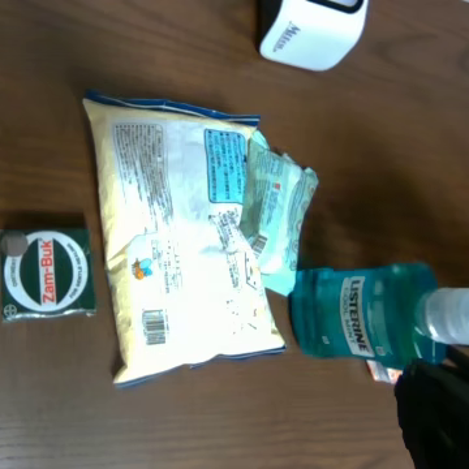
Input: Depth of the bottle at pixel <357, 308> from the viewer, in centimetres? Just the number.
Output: 30.1
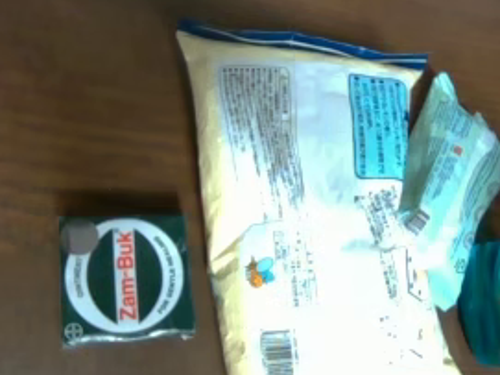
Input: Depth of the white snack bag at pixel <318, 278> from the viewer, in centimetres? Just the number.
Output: 30.8
